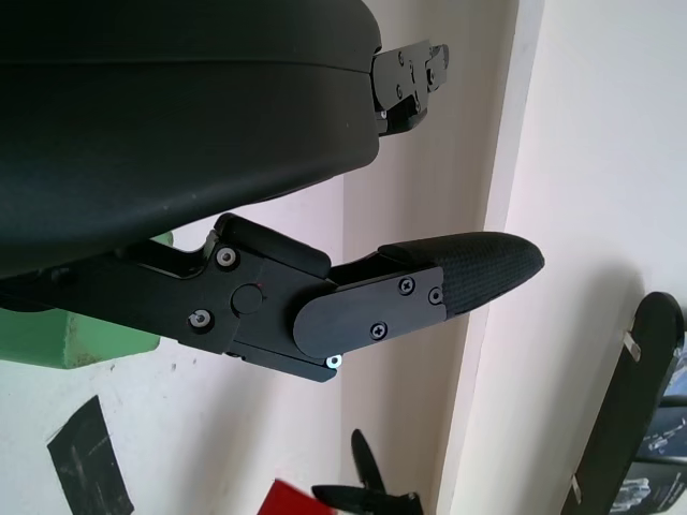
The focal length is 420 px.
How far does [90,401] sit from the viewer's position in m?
0.134

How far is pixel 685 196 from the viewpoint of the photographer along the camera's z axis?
38.1 cm

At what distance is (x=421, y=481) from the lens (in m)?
0.552

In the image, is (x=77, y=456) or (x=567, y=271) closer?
(x=77, y=456)

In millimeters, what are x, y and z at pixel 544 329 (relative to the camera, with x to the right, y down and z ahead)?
(212, 79, 439)

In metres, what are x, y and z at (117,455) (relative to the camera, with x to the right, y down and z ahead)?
(-0.079, 0.071, 0.147)

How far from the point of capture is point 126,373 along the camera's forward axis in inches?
5.88

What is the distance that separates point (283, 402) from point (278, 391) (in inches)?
0.62

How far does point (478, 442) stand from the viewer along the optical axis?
496 mm

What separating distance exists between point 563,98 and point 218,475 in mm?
391

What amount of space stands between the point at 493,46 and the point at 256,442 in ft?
1.232

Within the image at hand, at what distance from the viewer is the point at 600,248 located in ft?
1.328

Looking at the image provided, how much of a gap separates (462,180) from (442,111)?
0.230 ft

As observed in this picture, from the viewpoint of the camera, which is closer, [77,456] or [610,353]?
[77,456]

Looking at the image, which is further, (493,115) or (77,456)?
(493,115)

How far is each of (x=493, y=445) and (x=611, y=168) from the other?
331 millimetres

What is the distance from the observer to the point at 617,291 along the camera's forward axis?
1.366ft

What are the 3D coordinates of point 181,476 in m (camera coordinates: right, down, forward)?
(-0.071, 0.099, 0.186)

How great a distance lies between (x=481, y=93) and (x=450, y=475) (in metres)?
0.419

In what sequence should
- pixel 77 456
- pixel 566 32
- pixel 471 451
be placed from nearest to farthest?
pixel 77 456 → pixel 566 32 → pixel 471 451

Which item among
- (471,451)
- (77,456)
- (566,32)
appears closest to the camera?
(77,456)

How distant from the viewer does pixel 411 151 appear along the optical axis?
1.372ft

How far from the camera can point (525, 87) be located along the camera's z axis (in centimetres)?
35.2
